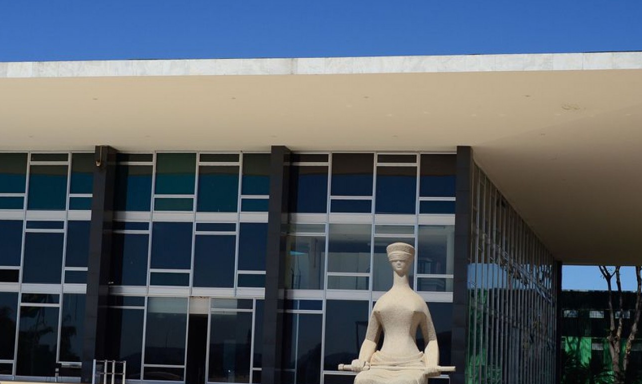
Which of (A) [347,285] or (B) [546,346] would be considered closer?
(A) [347,285]

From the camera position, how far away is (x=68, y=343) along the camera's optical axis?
1124 inches

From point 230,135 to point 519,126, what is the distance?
24.0ft

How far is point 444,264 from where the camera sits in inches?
1044

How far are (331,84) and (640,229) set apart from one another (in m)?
22.6

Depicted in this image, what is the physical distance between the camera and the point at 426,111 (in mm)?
23265

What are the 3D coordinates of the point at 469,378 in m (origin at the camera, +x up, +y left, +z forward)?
(-4.79, -3.83, 26.99)

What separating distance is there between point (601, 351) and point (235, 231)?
32.5m

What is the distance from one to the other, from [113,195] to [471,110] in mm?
10920

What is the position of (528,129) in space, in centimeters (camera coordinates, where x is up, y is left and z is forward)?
(145, -484, 2456)

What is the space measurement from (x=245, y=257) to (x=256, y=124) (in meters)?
4.19

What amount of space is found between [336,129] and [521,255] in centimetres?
1503

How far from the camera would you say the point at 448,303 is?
86.3 ft

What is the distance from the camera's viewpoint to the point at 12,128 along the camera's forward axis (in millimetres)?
27265

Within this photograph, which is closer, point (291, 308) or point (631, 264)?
point (291, 308)

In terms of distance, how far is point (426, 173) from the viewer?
2702cm

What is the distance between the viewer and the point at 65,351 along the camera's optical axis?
28.5 metres

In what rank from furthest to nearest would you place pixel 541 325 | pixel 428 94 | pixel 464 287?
pixel 541 325 > pixel 464 287 > pixel 428 94

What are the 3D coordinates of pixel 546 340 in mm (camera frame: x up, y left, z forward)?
(-6598, -10001, 46473)

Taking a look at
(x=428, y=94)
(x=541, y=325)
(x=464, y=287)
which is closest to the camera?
(x=428, y=94)

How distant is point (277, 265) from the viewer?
27.1 metres

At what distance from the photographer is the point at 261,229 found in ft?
91.6

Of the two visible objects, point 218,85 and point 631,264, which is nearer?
point 218,85
